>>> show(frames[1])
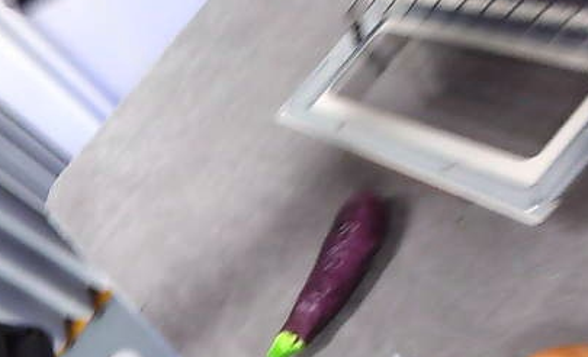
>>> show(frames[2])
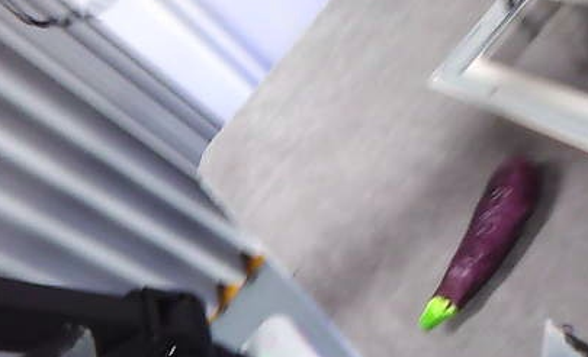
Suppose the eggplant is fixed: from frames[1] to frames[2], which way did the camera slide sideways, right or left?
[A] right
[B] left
[B] left
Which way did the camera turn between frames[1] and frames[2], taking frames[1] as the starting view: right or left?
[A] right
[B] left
[B] left
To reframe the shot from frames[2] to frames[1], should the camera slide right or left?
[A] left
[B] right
[B] right
